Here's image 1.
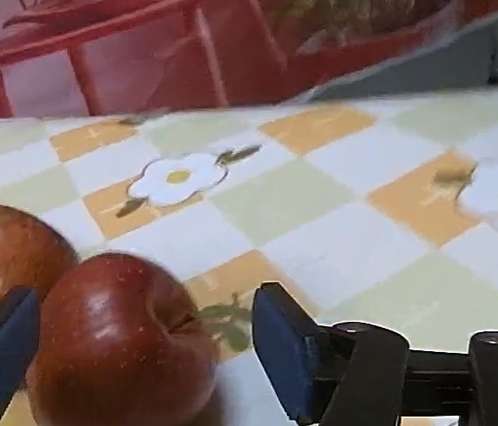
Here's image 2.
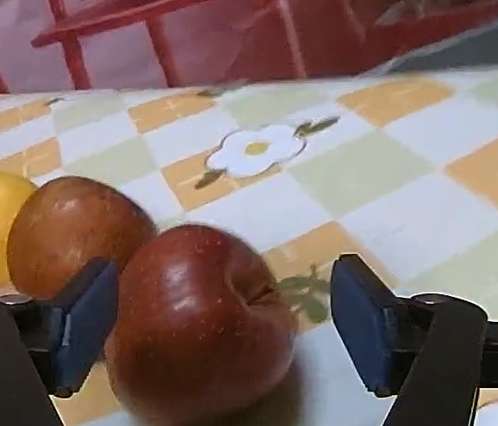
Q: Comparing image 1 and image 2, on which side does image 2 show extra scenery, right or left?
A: left
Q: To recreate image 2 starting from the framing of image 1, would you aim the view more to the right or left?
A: left
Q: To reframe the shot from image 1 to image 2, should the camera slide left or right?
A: left
